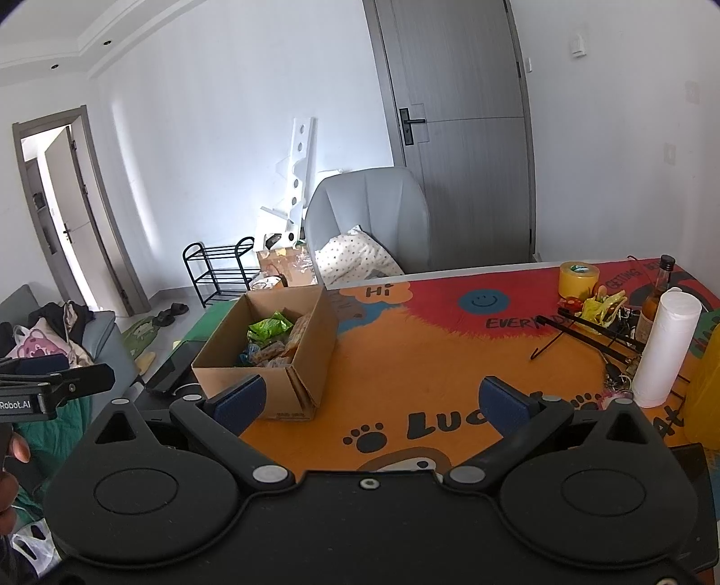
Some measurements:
Identify the one closer to the camera: the brown bottle @ (655,299) or the yellow tape roll @ (578,280). brown bottle
How far back from the lens is the spot at pixel (113,184), in feet? Digits only. 7.1
Now find how far the mat @ (428,360) is from the brown bottle @ (655,299). (in feet) Digits only. 1.2
What depth would a depth sensor at the camera report for the mat @ (428,360), in feet? Digits only. 1.6
Depth estimate for the spot at pixel (282,95), please. (in feet) Digits only. 5.9
How far does the yellow tape roll @ (578,280) sit from the spot at pixel (397,101), in feet? Digits only. 5.5
How far is the spot at pixel (272,208) from the spot at pixel (576,186), in feet? Digits only. 5.9
The spot at pixel (439,81) and the spot at pixel (272,208): which one is nearer to the camera? spot at pixel (439,81)
